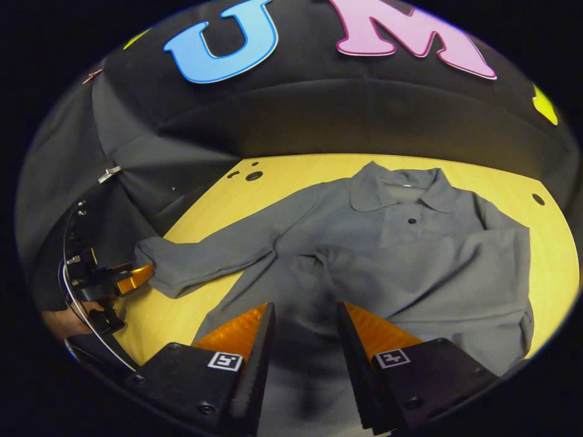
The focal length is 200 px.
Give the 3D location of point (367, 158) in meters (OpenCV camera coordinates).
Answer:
(0.204, -0.187, 0.475)

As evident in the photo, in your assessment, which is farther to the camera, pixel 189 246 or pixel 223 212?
pixel 223 212

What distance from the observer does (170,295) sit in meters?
0.278

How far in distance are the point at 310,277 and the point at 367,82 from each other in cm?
43.5

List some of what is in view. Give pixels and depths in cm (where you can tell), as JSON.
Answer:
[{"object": "cuff", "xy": [310, 264], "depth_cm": 27.4}, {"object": "grey collared shirt", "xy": [395, 255], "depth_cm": 24.3}, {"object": "wooden table", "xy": [547, 243]}]

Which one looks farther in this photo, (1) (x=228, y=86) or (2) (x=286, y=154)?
(2) (x=286, y=154)

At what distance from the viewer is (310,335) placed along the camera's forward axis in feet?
0.623

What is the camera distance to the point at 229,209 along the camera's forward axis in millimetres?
462

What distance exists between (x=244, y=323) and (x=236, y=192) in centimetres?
45.7

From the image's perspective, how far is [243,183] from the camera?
537mm

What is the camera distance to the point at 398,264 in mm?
226

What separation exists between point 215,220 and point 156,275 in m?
0.206

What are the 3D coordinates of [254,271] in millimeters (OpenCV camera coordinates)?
(-58, 92, 289)

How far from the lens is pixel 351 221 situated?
1.053ft

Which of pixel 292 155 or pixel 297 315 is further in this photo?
pixel 292 155

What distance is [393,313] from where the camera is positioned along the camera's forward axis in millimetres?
172

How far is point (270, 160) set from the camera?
0.606m

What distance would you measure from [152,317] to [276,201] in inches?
15.63
